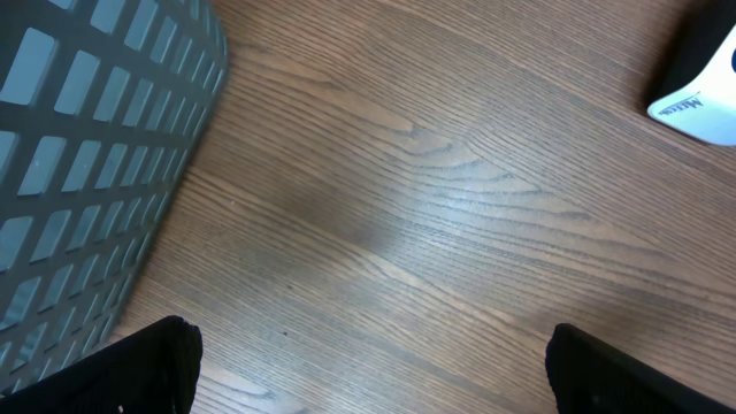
fingertips to the grey plastic lattice basket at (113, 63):
0.115 m to the left, 0.057 m up, 0.106 m forward.
